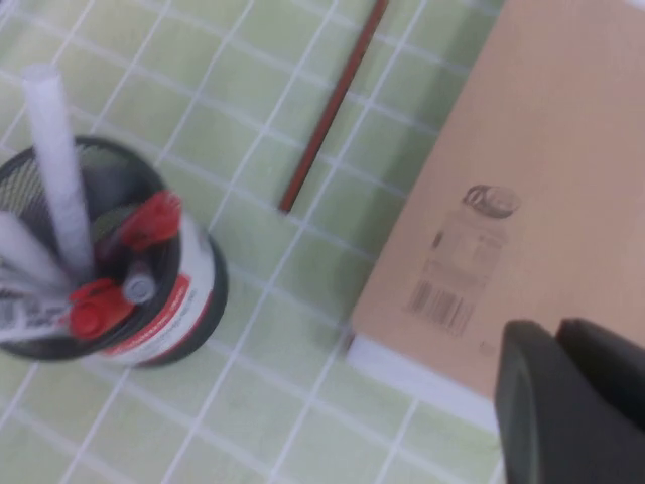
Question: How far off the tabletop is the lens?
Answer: The camera is at 32.0 cm.

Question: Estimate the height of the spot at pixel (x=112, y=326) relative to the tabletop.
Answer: It's 9.9 cm up.

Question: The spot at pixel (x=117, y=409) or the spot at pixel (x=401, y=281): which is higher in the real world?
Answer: It's the spot at pixel (x=401, y=281).

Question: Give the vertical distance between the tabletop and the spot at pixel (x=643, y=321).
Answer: Its height is 2.7 cm.

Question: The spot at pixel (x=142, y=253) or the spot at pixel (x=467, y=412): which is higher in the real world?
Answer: It's the spot at pixel (x=142, y=253).

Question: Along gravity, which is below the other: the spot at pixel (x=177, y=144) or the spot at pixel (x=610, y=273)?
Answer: It's the spot at pixel (x=177, y=144).

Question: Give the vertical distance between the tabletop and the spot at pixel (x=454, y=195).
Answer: It's 3.2 cm up.

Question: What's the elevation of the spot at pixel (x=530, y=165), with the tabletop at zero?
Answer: Its height is 3.0 cm.

